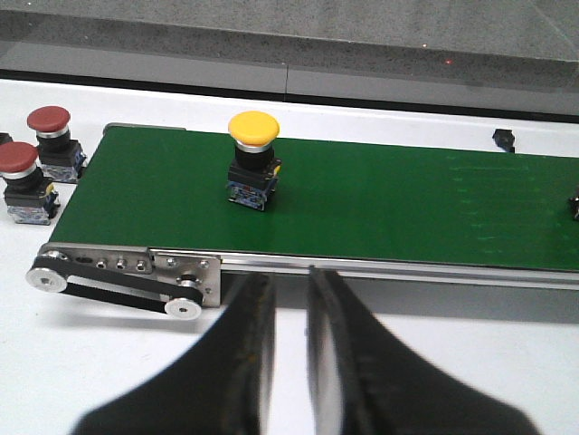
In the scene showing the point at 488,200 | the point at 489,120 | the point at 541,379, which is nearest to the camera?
the point at 541,379

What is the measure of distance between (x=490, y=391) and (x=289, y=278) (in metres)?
0.184

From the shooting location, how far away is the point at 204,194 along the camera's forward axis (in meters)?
0.379

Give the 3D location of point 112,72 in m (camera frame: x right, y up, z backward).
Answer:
(-0.240, 0.169, -0.603)

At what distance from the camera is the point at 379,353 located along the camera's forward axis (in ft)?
0.249

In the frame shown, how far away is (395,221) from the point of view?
14.67 inches

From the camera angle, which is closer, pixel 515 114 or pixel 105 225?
pixel 105 225

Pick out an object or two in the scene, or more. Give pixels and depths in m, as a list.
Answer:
- yellow button [253,159]: 0.339 m

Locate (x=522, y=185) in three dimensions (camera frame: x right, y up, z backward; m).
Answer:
(0.218, 0.011, -0.420)

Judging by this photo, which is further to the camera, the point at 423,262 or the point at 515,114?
the point at 515,114

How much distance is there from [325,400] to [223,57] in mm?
546

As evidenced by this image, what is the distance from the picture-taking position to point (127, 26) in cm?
55.0

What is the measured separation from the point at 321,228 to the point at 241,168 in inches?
3.21

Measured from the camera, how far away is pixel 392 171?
0.420m

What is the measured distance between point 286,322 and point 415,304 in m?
0.118

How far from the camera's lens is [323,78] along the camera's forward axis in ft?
1.970

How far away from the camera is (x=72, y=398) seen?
318mm

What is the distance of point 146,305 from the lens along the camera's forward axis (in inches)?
13.50
